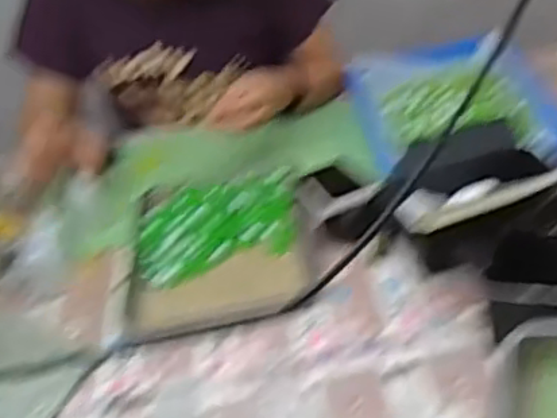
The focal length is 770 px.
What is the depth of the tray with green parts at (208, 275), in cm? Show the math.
Edges: (128, 274), (313, 274)
Actual span: about 21.8 cm
Span in pixels = 313 - 128 = 185 px
Depth = focal length * actual span / span in pixels = 770 * 21.8 / 185 = 90.7 cm
